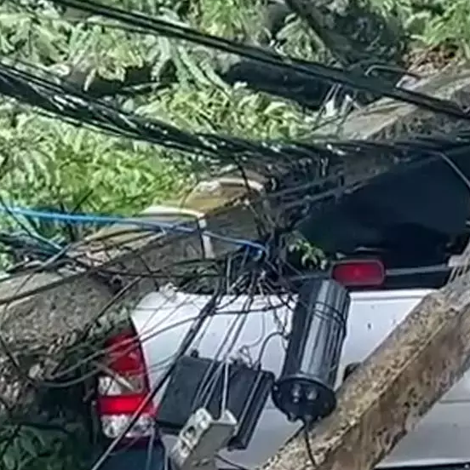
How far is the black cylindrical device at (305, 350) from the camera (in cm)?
471.9
